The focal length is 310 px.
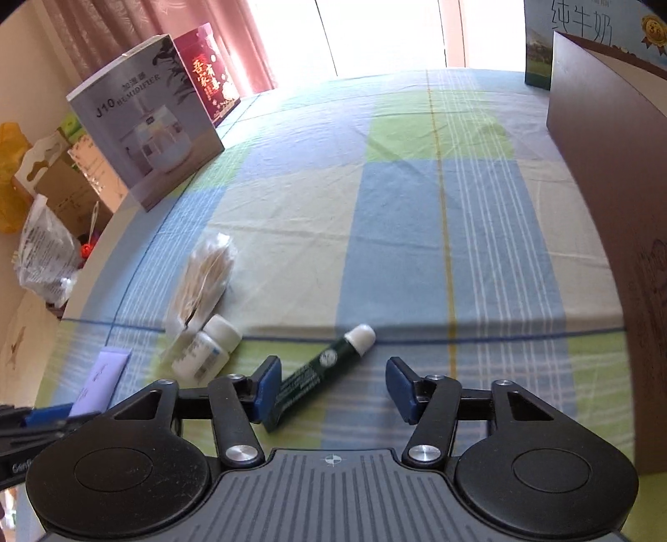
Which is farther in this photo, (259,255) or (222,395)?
(259,255)

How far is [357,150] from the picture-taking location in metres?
0.286

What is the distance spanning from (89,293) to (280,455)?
34.6 cm

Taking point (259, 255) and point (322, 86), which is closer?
point (259, 255)

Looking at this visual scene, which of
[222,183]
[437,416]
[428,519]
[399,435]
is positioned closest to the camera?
[428,519]

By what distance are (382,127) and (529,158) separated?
0.157 metres

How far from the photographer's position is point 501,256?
186 millimetres

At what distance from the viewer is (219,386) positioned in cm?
8.8

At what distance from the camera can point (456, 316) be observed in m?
0.173

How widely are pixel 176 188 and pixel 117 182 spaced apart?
0.765 m

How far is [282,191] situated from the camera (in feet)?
0.902

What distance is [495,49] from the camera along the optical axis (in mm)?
980

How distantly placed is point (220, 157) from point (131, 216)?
140mm

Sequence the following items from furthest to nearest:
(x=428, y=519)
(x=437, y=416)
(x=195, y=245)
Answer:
(x=195, y=245) → (x=437, y=416) → (x=428, y=519)

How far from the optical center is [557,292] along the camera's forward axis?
161mm

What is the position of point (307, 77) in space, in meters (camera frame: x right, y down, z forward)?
(-0.110, -0.992, 1.223)

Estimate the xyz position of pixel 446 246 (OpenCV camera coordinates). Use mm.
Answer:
(77, -29, 201)

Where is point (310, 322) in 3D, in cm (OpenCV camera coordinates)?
(-1.3, 2.1, 19.4)

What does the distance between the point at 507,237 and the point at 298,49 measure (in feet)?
4.602

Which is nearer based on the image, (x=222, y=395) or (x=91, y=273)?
(x=222, y=395)

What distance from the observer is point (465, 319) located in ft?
0.558

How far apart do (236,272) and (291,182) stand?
0.105 meters

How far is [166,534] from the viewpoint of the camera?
33 millimetres
